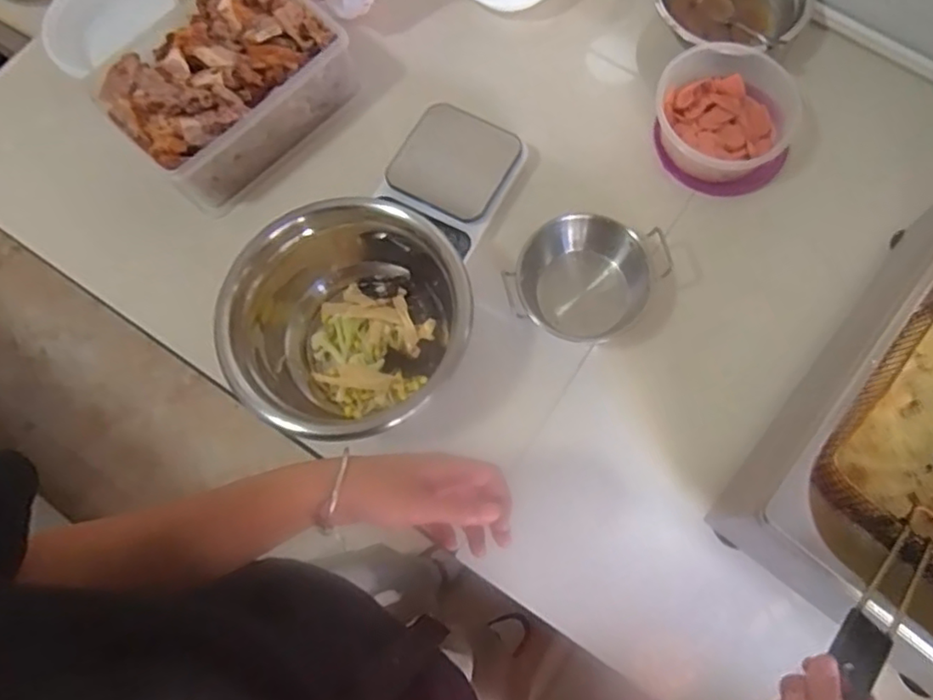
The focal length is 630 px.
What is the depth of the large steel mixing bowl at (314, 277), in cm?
64.0
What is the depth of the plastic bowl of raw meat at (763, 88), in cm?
73.5
